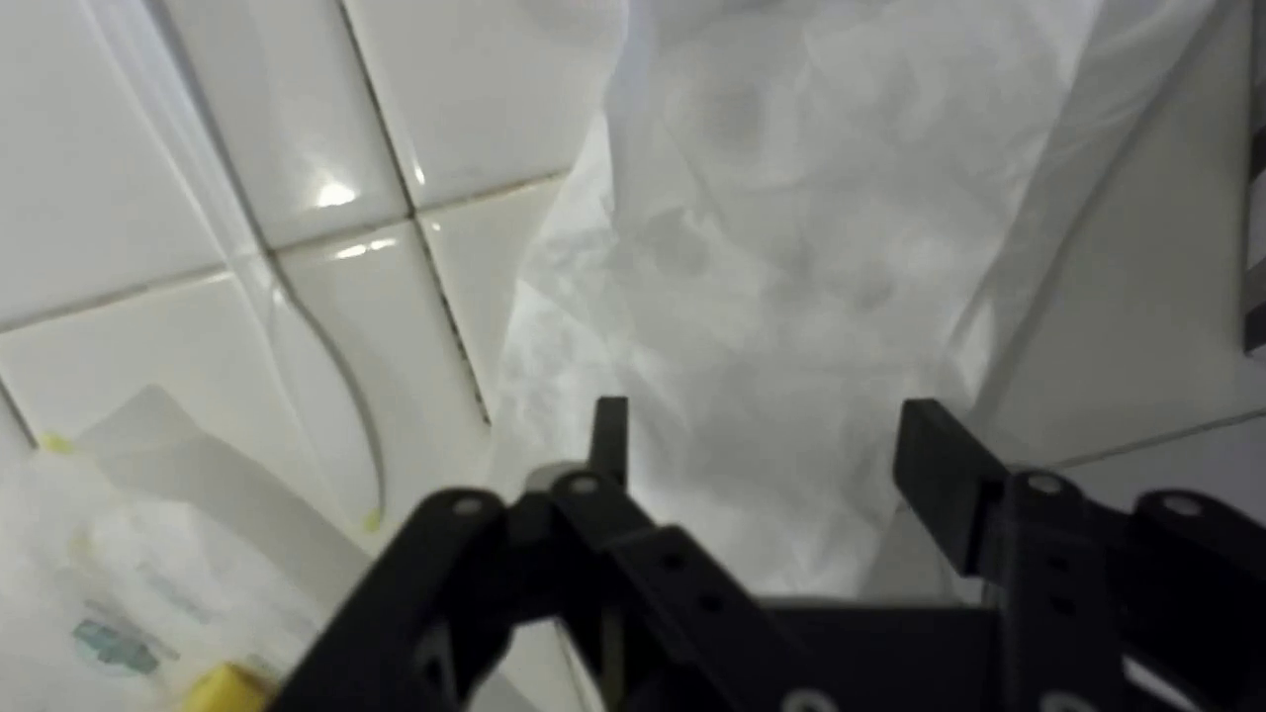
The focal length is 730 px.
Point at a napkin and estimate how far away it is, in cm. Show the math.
Location: (780, 258)
Opposite edges: (610, 80), (1018, 324)
Apparent span = √((1018 − 610)² + (324 − 80)²) = 475 px
True span ≈ 11.5 cm
Distance from the camera = focal length × true span / apparent span = 730 × 11.5 / 475 = 17.7 cm
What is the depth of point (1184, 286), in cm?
18.9
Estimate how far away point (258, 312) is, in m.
0.177
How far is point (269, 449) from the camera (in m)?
0.188
